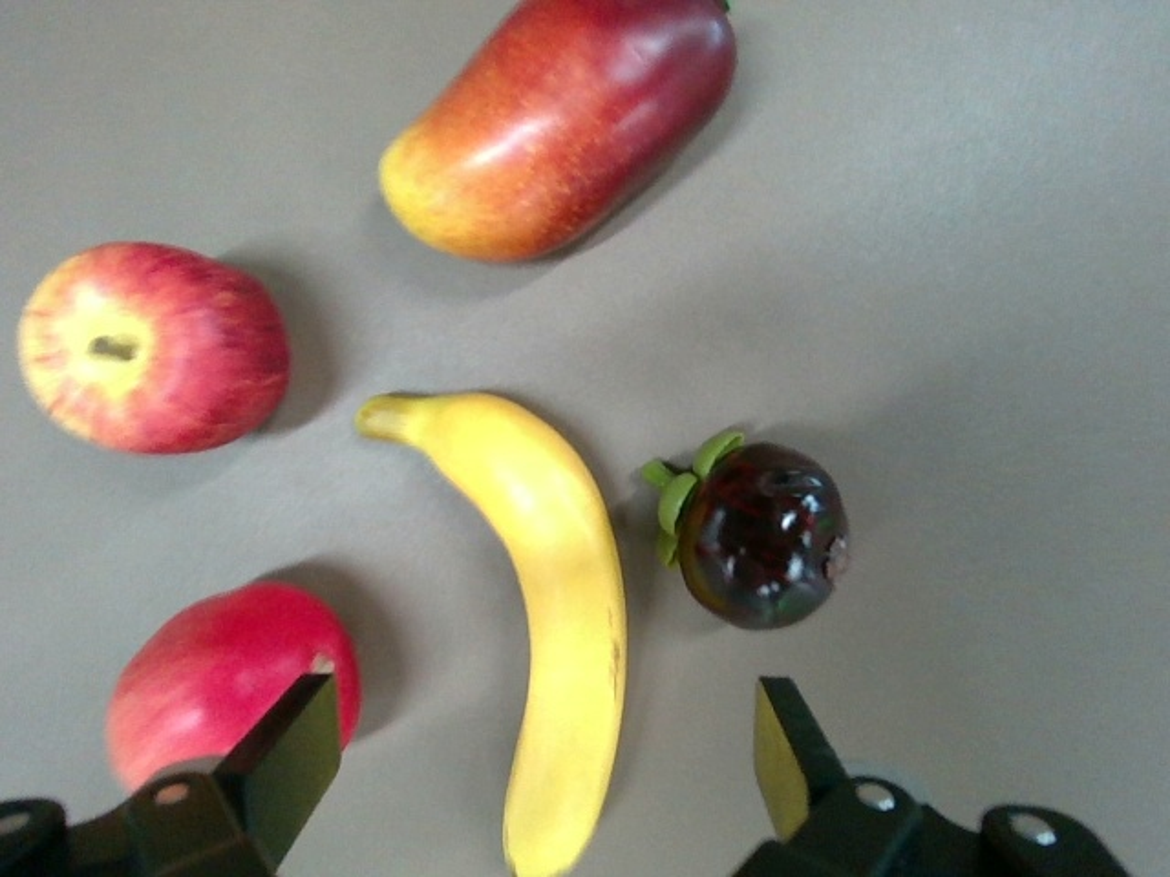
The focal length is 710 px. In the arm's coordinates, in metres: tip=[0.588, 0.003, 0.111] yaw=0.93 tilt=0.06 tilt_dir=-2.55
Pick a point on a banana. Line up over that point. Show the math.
Banana: pixel (542, 603)
Where the gripper would land: (573, 614)
Error right in the image ≈ -0.011 m
Error up in the image ≈ 0.003 m
Image right, in the arm's axes = (cos(yaw), sin(yaw)) = (cos(0.93), sin(0.93)) = (0.598, 0.802)
Image up, in the arm's axes = (-sin(yaw), cos(yaw)) = (-0.802, 0.598)
Move = error right × image right + error up × image up = -0.011 × (0.598, 0.802) + 0.003 × (-0.802, 0.598) = (-0.009, -0.007) m
New position = tip + move = (0.588, 0.003) + (-0.009, -0.007) = (0.579, -0.004) m
Distance to move = √((-0.009)² + (-0.007)²) = 0.011 m
Lined up before the move (within 0.02 m)? 0.011 < 0.02, so yes
